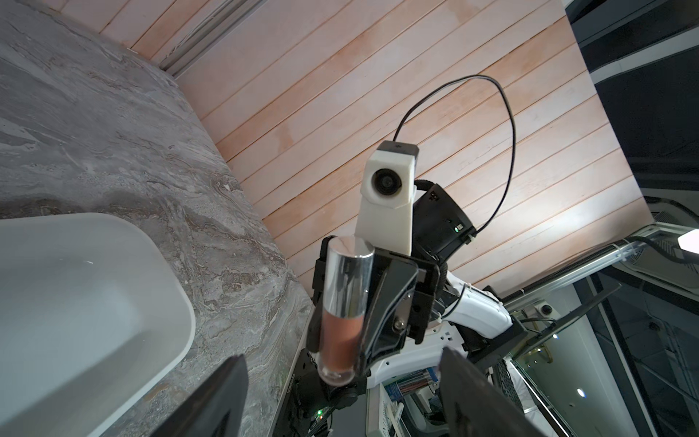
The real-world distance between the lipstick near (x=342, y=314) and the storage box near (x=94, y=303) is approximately 29 centimetres.
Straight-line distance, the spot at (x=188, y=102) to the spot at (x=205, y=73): 8 centimetres.
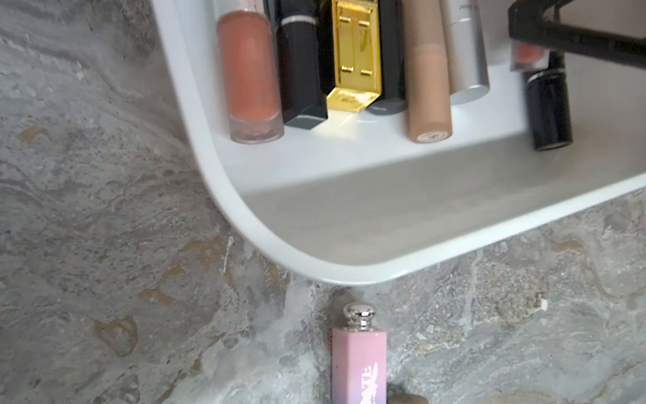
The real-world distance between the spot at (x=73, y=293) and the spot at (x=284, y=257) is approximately 9 centimetres.
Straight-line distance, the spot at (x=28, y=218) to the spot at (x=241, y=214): 9 centimetres.
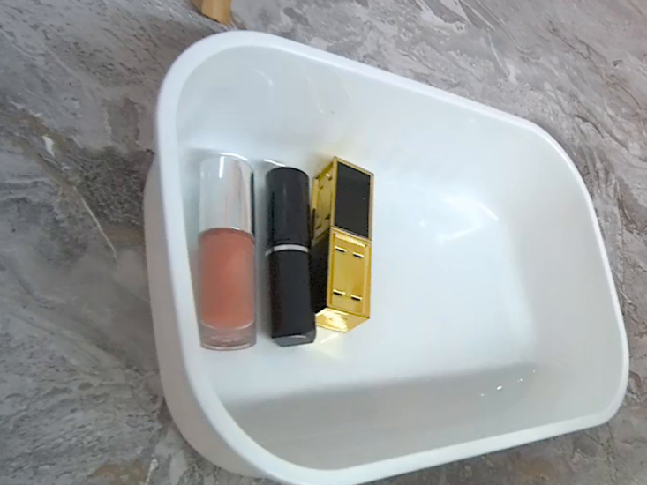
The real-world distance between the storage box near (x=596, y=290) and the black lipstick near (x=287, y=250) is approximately 18 centimetres.
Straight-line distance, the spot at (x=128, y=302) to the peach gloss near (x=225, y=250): 4 centimetres.
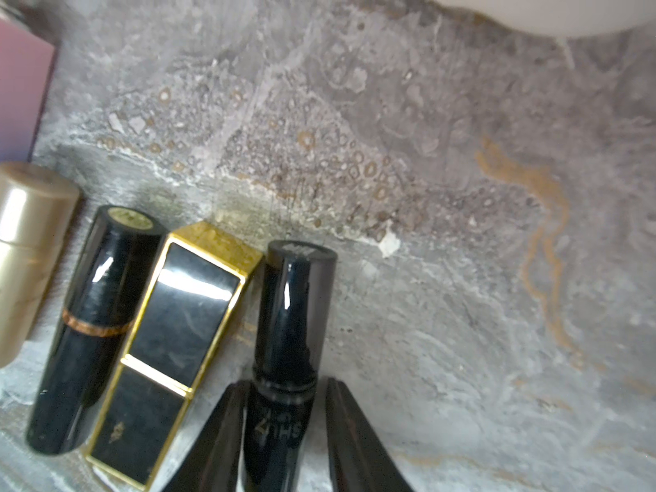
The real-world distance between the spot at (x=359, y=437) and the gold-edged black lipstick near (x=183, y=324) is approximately 5 centimetres.
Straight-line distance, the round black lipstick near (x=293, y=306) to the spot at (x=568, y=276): 9 centimetres.
